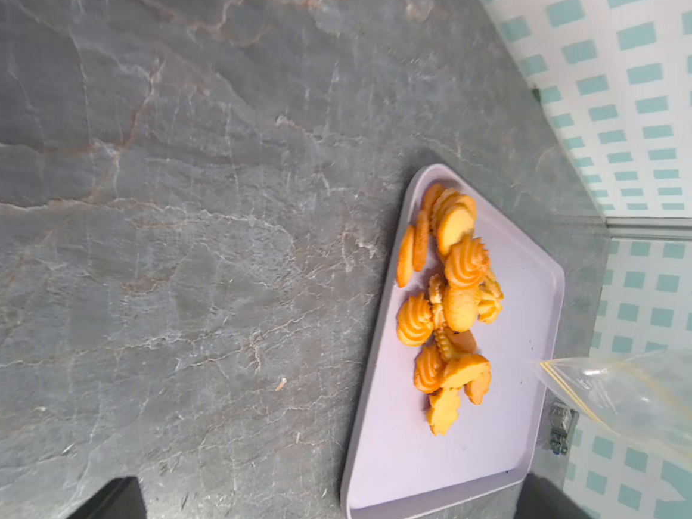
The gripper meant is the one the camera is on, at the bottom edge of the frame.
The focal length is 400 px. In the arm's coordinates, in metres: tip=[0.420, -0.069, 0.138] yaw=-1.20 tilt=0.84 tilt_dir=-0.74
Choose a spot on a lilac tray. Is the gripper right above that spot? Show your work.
Lilac tray: at (410, 471)
Going straight down, the gripper lands at: (134, 367)
Offset right in the picture ~ 0.222 m
Offset up in the picture ~ -0.144 m
Picture right, in the arm's axes = (cos(yaw), sin(yaw)) = (cos(-1.20), sin(-1.20)) = (0.362, -0.932)
Picture up, in the arm's axes = (-sin(yaw), cos(yaw)) = (0.932, 0.362)
Move = offset right * picture right + offset up * picture up = 0.222 * (0.362, -0.932) + (-0.144) * (0.932, 0.362) = (-0.054, -0.259) m
Target = tip + move = (0.420, -0.069) + (-0.054, -0.259) = (0.366, -0.328) m
Distance to move = sqrt((-0.054)**2 + (-0.259)**2) = 0.265 m
Lined up (within 0.02 m)? 0.265 >= 0.02, so no
